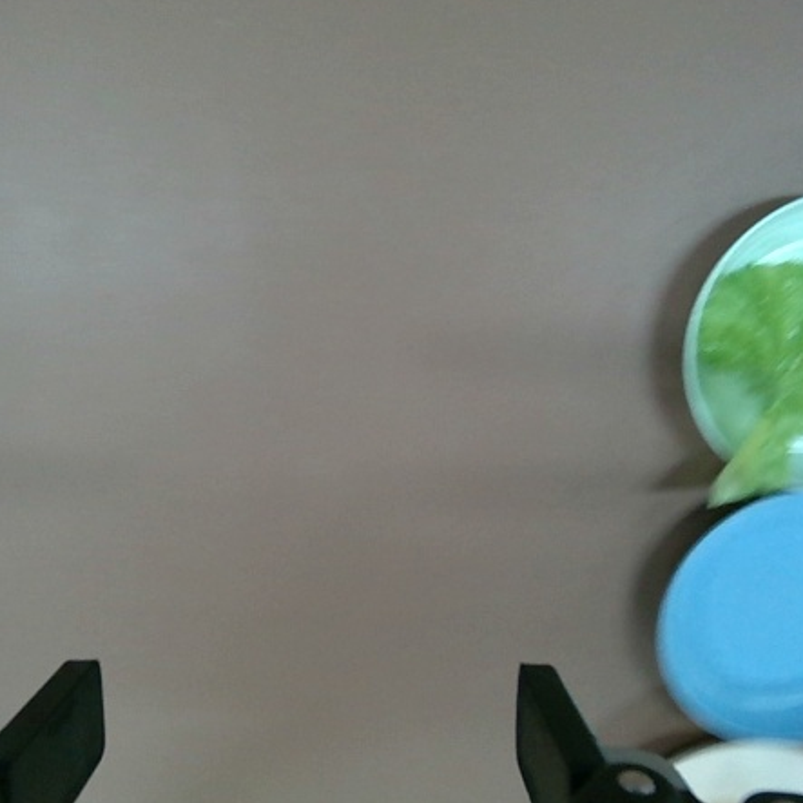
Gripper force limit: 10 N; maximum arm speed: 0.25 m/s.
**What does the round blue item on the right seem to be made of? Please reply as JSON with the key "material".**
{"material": "plastic"}

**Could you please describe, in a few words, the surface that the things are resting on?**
A plain, smooth greyish-brown surface

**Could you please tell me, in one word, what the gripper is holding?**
Nothing

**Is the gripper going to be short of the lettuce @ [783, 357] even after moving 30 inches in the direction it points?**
No.

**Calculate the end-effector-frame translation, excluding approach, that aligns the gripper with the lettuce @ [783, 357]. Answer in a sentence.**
Getting the TCP in line with the lettuce @ [783, 357] takes 11.7 inches right and 3.5 inches up.

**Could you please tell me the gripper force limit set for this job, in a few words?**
10 N

